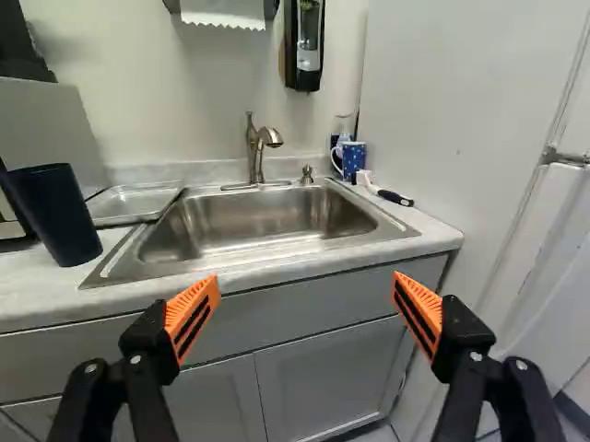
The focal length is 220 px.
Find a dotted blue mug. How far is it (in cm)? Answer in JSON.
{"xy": [351, 151], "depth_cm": 80.4}
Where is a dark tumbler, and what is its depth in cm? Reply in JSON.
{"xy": [60, 234], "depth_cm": 35.8}
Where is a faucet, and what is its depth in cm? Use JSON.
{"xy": [267, 135], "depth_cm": 59.0}
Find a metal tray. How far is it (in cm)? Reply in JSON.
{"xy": [134, 203], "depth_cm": 66.8}
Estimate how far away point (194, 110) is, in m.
0.760
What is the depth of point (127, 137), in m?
0.741
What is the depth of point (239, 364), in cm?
45.0
